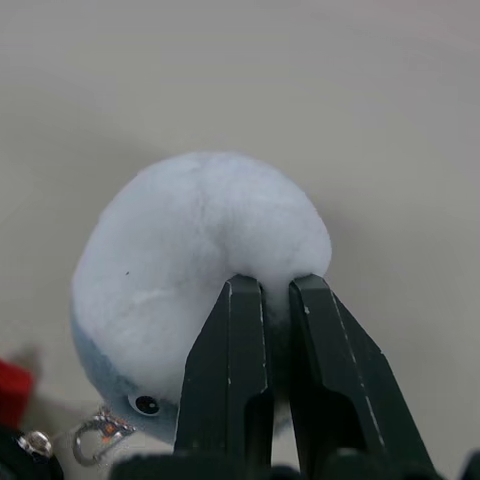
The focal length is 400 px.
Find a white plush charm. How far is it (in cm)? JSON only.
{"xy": [201, 219], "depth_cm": 9.7}
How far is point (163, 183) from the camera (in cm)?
10.3
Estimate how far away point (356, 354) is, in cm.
6.7
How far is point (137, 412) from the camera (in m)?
0.10
